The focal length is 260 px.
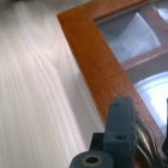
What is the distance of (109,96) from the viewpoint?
0.142 m

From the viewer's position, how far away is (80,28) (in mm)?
192

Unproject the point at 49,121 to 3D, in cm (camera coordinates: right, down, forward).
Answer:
(-2.8, 3.2, 22.4)

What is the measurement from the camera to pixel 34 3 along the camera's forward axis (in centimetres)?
35.2

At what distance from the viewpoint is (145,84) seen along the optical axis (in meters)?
0.150

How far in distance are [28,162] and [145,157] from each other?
13.1 centimetres

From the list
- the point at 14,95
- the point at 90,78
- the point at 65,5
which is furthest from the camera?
the point at 65,5

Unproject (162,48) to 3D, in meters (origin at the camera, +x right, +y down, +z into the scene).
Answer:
(0.052, -0.024, 0.169)

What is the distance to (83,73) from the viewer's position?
6.45 inches

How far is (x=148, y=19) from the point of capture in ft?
0.621

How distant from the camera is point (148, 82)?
0.493ft

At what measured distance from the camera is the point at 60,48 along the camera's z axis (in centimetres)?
28.1

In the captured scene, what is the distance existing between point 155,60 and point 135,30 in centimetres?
3.3

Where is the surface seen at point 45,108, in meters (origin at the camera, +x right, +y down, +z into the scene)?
(-0.033, 0.022, 0.234)

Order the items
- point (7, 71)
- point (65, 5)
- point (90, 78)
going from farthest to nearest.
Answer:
point (65, 5), point (7, 71), point (90, 78)

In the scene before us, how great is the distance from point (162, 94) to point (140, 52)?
0.040 metres

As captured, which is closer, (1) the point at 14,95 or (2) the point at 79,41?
(2) the point at 79,41

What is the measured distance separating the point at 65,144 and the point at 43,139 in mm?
20

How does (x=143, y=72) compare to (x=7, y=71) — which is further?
(x=7, y=71)

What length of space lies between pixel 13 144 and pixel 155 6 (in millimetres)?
156

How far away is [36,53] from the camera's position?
0.287 metres

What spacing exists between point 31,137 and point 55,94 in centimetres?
4.4

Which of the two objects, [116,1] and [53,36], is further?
[53,36]
